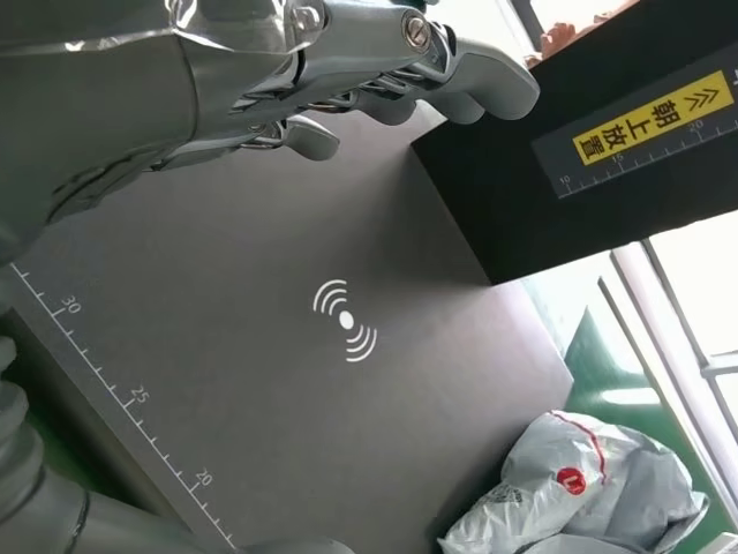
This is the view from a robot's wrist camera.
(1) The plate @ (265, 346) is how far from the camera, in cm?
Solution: 25.3 cm
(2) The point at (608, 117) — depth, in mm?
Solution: 303 mm
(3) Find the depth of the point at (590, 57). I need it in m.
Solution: 0.295 m
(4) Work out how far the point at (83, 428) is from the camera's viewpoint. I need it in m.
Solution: 0.189 m
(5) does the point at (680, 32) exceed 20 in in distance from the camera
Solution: No
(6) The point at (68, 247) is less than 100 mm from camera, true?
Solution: No
